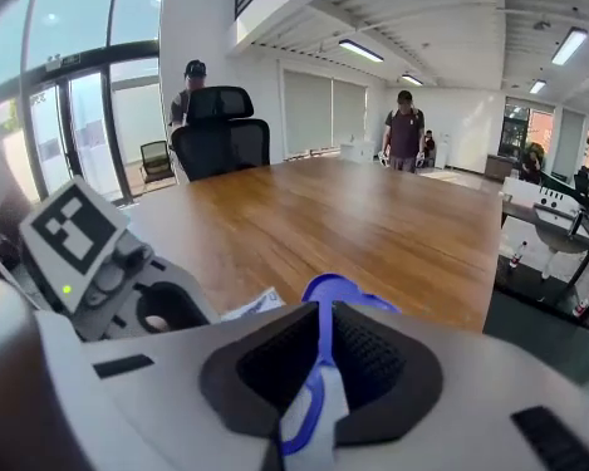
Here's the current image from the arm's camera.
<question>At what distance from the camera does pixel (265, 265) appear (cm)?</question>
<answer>Approx. 31.7 cm.</answer>
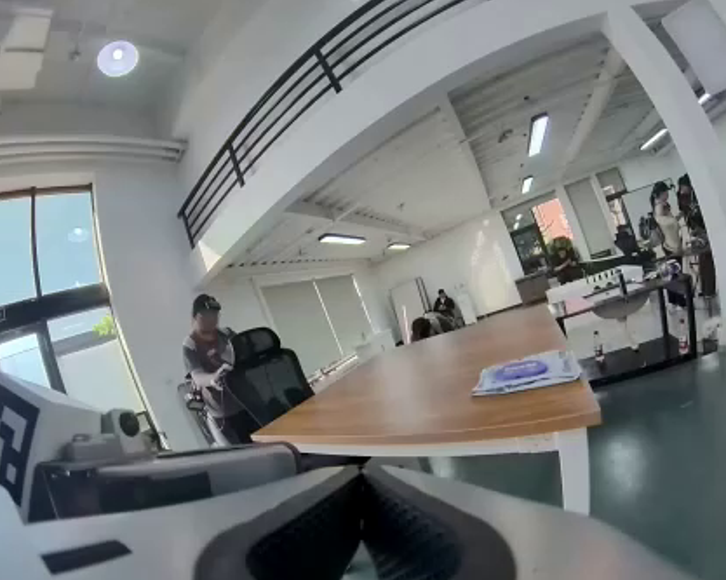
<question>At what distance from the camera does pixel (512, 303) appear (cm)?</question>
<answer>Approx. 557.1 cm.</answer>
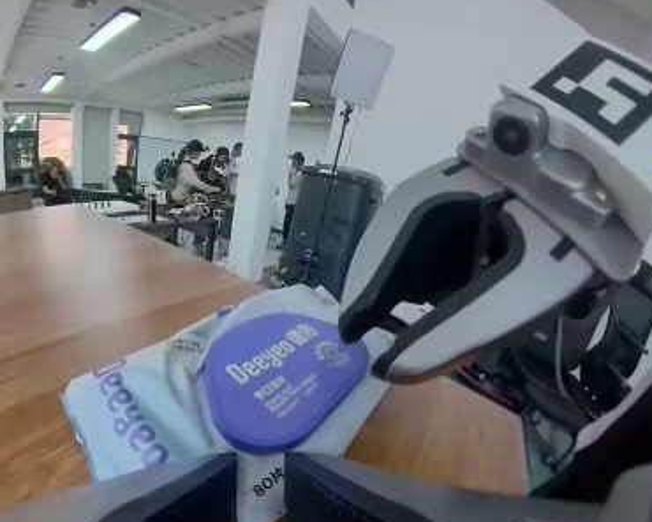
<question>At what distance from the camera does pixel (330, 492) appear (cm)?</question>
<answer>Approx. 6.1 cm.</answer>
